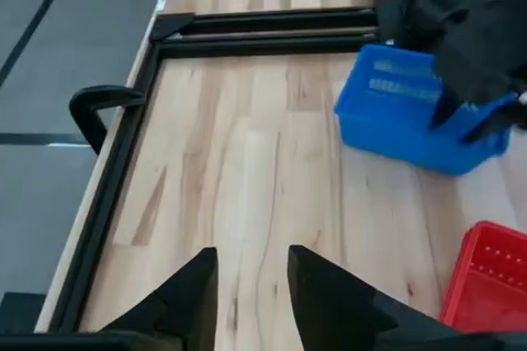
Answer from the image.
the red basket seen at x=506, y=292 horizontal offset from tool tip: 22.8 centimetres right.
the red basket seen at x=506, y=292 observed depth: 29.1 centimetres.
